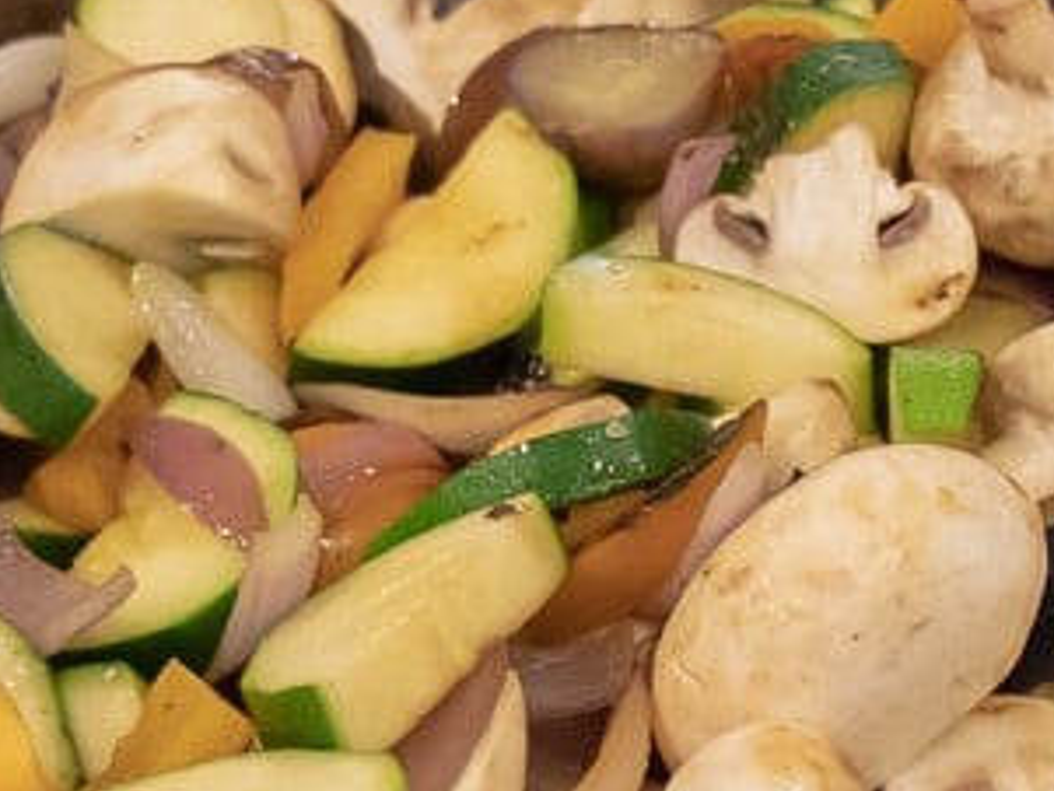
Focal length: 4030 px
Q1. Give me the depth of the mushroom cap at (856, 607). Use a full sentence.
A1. Relative to the camera, the mushroom cap at (856, 607) sits at a depth of 55.4 cm.

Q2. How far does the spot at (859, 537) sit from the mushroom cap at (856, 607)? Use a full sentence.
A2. distance from the mushroom cap at (856, 607) to the spot at (859, 537) is roughly 1.0 cm

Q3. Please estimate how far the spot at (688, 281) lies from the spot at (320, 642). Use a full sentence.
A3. The estimated distance from the spot at (320, 642) to the spot at (688, 281) is 9.5 cm.

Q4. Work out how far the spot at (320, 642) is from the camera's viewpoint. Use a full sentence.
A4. The camera sees the spot at (320, 642) at a depth of 55.8 cm.

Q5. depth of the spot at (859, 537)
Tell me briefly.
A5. The spot at (859, 537) sits 55.7 cm from the camera.

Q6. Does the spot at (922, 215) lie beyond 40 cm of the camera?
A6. yep

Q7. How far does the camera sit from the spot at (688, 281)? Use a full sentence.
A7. The distance between the camera and the spot at (688, 281) comes out to 61.6 cm.

